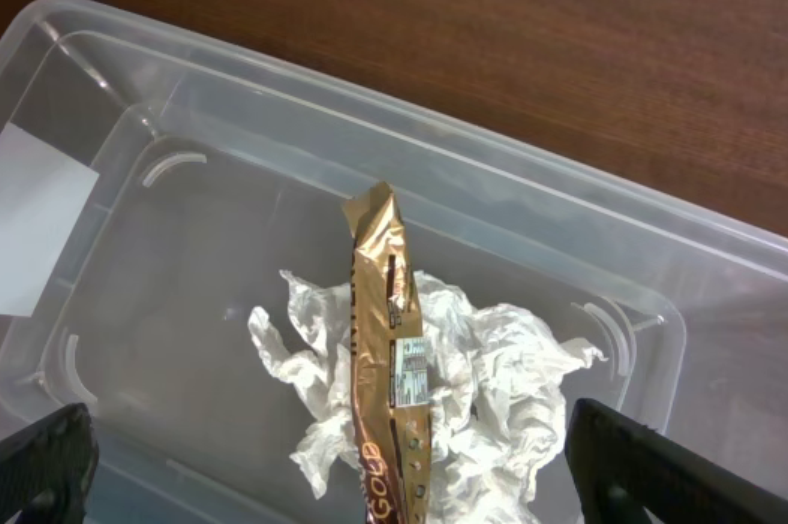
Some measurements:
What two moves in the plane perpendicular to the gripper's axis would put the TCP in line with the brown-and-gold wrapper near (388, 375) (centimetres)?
right 2.4 centimetres, down 6.6 centimetres

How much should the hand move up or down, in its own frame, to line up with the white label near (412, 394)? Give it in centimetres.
down 7.7 centimetres

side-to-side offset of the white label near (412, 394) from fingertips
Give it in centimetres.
right 3.5 centimetres

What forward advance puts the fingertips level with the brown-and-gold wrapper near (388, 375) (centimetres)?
9.5 centimetres

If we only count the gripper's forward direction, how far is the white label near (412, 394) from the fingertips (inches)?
3.7 inches

